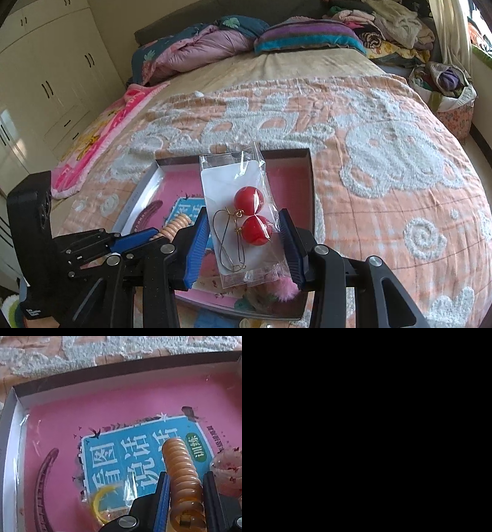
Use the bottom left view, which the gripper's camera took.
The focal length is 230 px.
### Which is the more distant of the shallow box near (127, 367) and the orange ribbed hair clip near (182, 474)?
The shallow box.

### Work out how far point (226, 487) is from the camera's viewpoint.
16.8 centimeters.

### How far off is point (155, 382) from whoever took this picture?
26.9 centimeters.

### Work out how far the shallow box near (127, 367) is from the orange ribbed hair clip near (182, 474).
17.1 centimeters.

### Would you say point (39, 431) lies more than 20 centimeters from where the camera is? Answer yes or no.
Yes.

